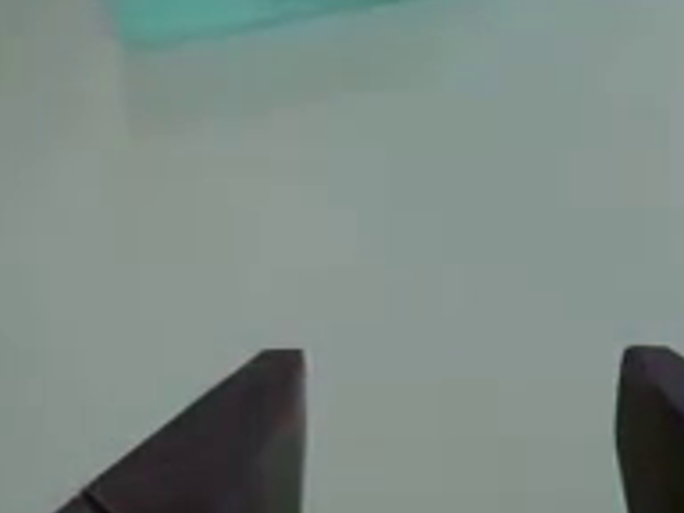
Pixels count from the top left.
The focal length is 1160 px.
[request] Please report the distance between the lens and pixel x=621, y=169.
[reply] 36.5 cm
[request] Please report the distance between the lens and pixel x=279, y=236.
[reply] 36.6 cm
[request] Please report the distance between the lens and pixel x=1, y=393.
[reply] 33.7 cm
